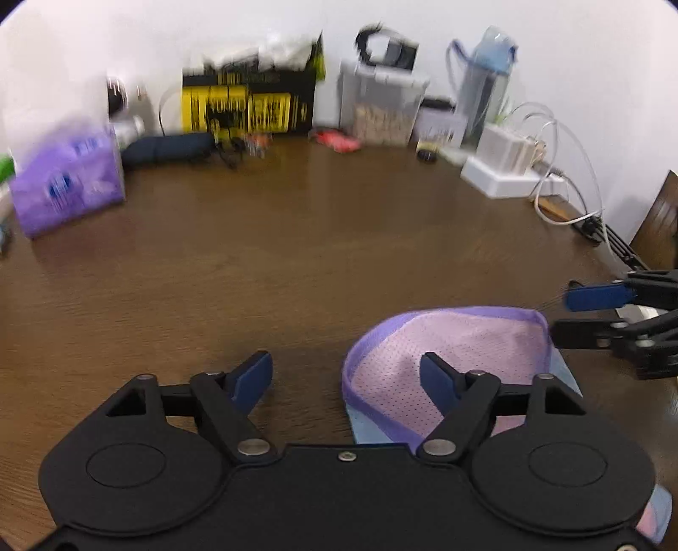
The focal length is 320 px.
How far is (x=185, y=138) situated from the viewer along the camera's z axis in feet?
1.083

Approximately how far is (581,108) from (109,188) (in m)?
0.908

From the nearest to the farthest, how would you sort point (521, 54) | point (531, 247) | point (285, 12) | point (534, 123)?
1. point (531, 247)
2. point (285, 12)
3. point (521, 54)
4. point (534, 123)

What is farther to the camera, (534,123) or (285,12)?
(534,123)

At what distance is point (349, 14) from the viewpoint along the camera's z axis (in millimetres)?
365

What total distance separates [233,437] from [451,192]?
355mm

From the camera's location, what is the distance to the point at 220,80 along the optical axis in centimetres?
33.8

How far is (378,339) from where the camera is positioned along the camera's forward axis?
7.21 inches

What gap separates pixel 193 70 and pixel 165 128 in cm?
11.8

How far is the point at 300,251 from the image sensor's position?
236 millimetres

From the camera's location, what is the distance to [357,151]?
401 millimetres

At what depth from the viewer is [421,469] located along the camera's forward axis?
2.10 inches

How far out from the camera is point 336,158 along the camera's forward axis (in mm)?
373

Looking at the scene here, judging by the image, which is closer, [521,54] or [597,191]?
[521,54]

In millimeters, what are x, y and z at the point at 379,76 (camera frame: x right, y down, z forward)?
(44, -276, 365)

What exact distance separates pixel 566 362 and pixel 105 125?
1.548 feet

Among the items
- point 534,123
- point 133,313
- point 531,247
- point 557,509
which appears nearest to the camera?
point 557,509

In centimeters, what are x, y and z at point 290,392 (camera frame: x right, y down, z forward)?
(-2.9, 5.8, 15.4)

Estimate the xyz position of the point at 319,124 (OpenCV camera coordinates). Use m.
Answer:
(-0.043, -0.250, 0.466)

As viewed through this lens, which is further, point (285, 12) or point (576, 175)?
point (576, 175)

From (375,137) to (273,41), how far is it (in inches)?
8.21

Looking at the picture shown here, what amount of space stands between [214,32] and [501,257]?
0.497 meters

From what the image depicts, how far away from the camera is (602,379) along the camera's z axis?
179 millimetres
